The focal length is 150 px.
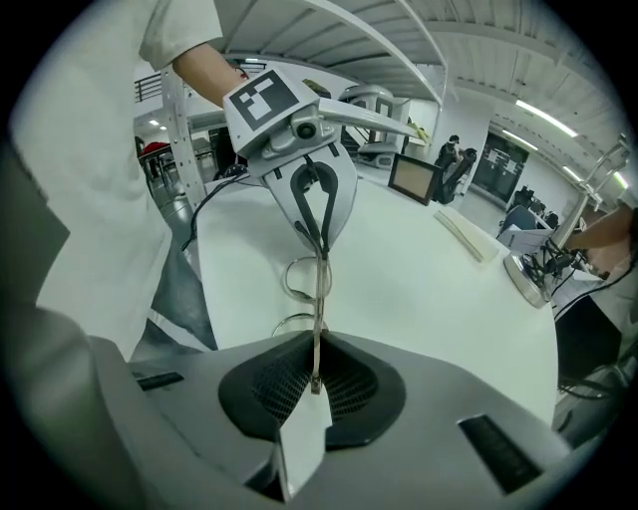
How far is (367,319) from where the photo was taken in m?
0.144

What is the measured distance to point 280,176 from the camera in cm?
14.3

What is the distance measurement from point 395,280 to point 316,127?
192mm

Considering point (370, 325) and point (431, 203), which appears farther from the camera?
point (431, 203)

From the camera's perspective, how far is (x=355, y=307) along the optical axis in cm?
15.4

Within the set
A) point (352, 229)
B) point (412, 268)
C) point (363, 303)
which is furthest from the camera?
point (352, 229)

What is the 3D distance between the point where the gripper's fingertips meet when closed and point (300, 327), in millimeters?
33

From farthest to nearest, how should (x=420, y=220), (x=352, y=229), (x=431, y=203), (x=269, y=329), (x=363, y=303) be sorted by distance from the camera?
(x=431, y=203)
(x=420, y=220)
(x=352, y=229)
(x=363, y=303)
(x=269, y=329)

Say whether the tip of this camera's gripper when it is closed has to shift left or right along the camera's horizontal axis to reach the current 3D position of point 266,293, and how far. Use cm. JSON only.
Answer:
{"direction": "left", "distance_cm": 5.2}

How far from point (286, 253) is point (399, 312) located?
0.529 feet

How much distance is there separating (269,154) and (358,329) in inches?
7.64

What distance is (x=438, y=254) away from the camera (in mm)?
222

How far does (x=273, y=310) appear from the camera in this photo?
0.482 ft

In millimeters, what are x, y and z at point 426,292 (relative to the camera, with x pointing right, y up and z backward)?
(138, -49, -168)

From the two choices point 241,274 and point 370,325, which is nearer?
point 370,325

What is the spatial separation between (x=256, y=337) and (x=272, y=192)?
0.143 metres

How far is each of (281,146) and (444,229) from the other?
361 mm

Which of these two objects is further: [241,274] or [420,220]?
[420,220]

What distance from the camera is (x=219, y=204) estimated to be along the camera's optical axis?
0.328 m

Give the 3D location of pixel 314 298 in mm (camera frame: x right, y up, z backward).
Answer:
(-5, -48, -160)

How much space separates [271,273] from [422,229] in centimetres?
29.9

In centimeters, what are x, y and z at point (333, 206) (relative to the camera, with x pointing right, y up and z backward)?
(1.4, 4.5, -14.0)

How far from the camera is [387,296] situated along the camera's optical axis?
165 millimetres

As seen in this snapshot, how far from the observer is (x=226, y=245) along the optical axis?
21.7 centimetres

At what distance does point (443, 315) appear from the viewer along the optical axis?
0.143 meters

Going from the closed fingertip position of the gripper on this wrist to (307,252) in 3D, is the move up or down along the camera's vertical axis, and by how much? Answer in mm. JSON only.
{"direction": "up", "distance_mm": 55}

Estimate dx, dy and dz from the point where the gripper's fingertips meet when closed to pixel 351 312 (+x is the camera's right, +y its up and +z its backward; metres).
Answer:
(0.041, -0.008, -0.043)
